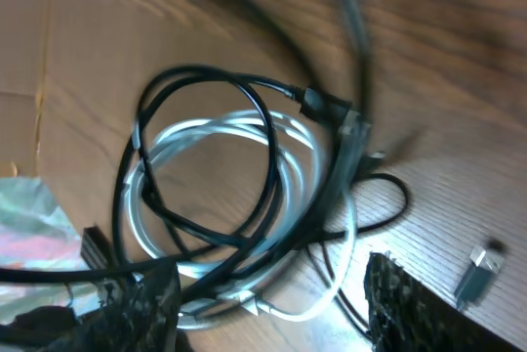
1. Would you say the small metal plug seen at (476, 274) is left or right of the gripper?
right
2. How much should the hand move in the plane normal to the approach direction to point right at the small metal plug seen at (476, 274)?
right 13.8cm, down 7.3cm
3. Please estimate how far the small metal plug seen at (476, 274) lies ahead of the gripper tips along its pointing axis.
8.8cm
